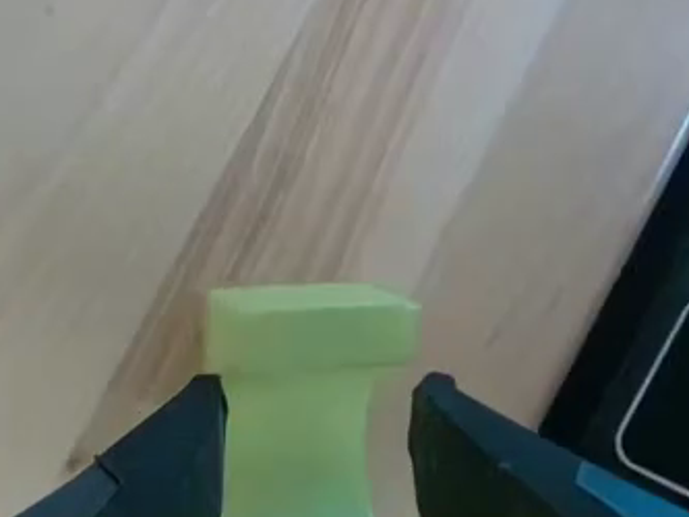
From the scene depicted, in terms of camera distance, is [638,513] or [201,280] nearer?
[638,513]

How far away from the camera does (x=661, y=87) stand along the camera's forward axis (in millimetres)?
172

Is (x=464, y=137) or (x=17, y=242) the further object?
(x=464, y=137)

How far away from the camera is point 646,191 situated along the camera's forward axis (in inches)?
6.79

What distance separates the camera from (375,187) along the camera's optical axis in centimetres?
14.0

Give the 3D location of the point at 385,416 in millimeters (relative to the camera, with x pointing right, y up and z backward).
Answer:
(8, -33, -141)

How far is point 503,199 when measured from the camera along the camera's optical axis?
0.506ft

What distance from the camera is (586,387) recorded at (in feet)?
0.531

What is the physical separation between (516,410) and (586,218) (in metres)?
0.047

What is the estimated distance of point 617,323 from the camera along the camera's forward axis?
0.164m

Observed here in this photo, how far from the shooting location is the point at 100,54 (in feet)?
0.376

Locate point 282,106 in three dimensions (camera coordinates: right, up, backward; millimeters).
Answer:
(-12, 29, -130)

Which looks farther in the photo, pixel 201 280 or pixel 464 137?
pixel 464 137

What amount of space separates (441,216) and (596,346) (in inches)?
2.02

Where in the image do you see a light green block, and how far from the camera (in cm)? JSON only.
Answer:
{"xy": [303, 453], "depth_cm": 11.4}

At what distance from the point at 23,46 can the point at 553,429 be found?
13.8 centimetres

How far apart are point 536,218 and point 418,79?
0.138ft

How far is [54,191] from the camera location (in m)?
0.112
